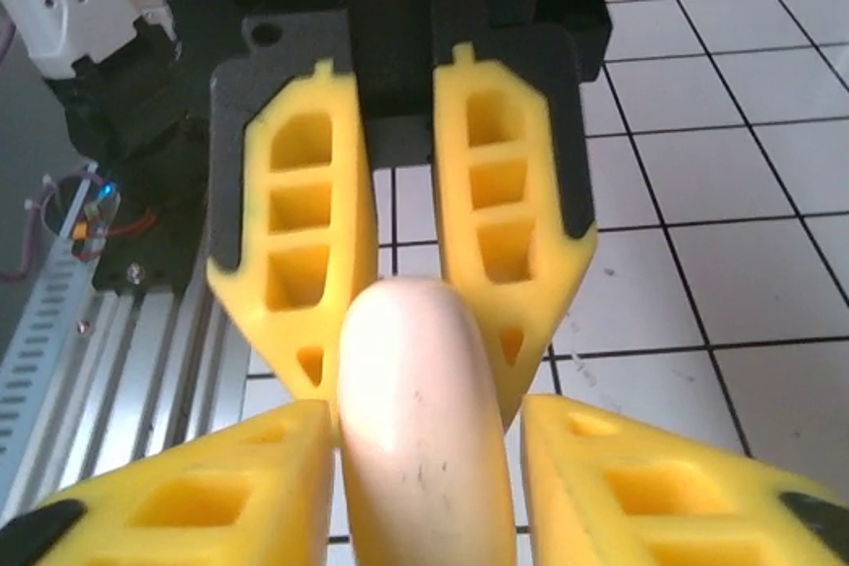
Input: Sideways move to line up with the tile @ (823, 415), please. (in metres) A rough figure will do.
Output: 0.24 meters to the right
